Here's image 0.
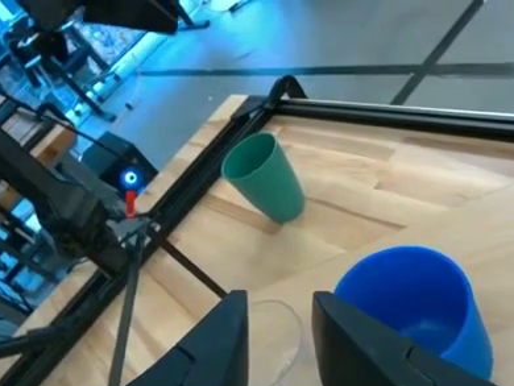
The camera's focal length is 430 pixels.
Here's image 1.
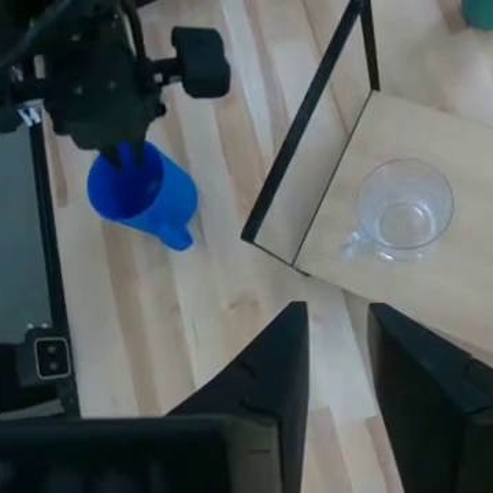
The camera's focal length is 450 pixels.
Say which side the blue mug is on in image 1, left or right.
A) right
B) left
B) left
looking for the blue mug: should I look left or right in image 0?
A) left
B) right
B) right
